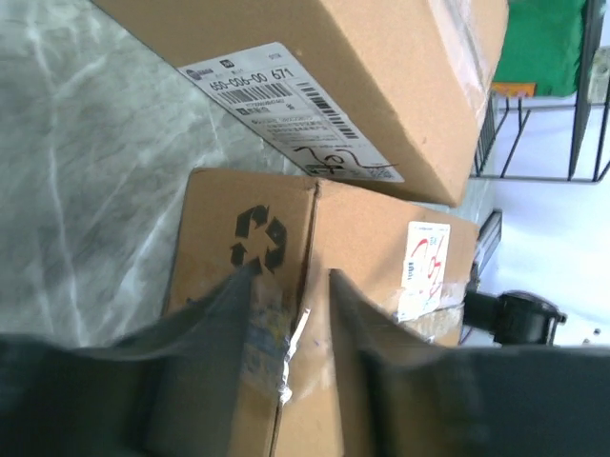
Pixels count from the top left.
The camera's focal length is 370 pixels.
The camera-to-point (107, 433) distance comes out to five centimetres.
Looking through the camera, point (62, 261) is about seventeen centimetres away.
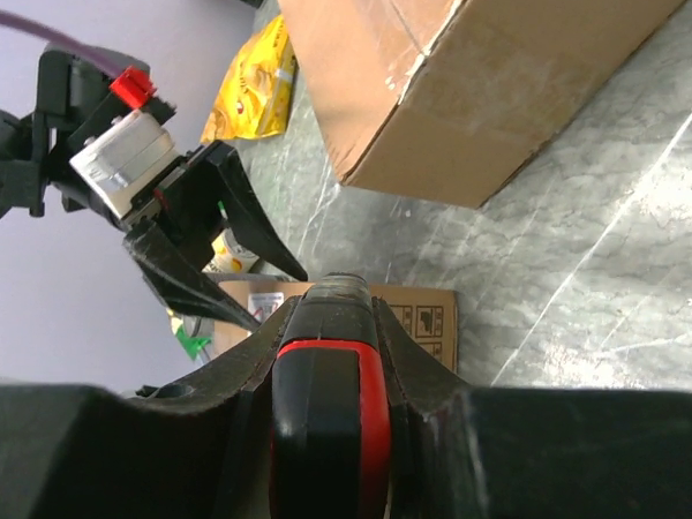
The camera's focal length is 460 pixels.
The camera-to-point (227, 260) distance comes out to fifty-nine centimetres.
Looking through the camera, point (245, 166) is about seventy-two centimetres away.
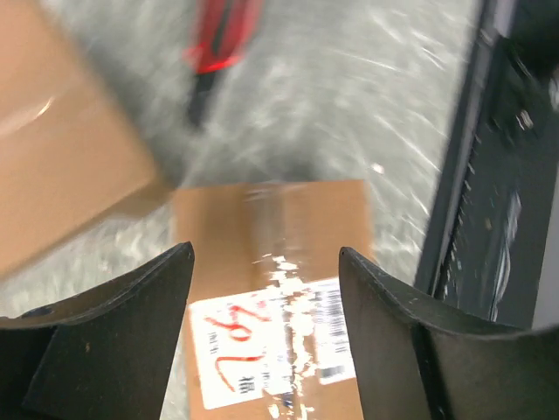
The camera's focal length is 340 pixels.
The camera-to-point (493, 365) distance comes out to five centimetres.
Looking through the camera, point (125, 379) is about nine centimetres away.
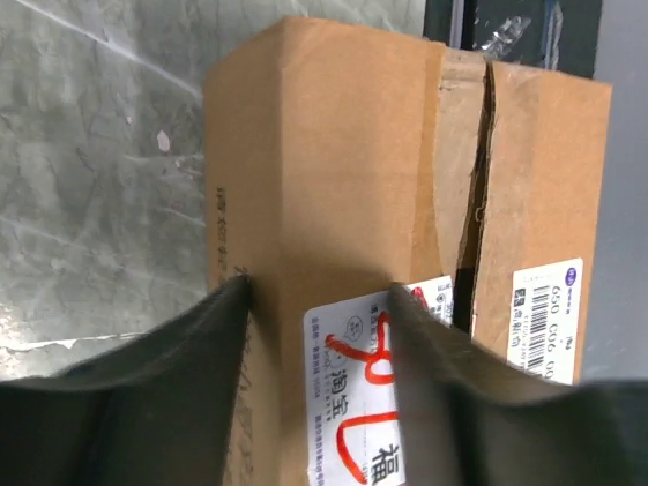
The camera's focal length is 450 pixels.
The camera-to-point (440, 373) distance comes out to eight centimetres.
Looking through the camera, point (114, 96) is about eighteen centimetres away.
